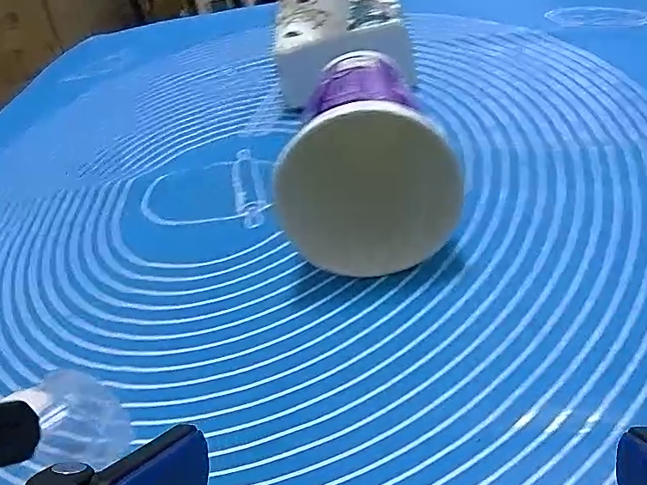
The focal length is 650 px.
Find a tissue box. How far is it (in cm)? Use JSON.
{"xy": [306, 36], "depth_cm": 38.9}
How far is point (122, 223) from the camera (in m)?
0.353
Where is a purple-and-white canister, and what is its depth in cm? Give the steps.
Position in the image: (369, 179)
Endpoints: (282, 228), (432, 122)
Span in the image = √((432 - 282)² + (228 - 122)²) = 184 px
Actual span ≈ 7.8 cm
Distance from the camera = focal length · actual span / span in the image = 650 · 7.8 / 184 = 27.6 cm
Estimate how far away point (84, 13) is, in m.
0.829
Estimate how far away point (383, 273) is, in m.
0.288
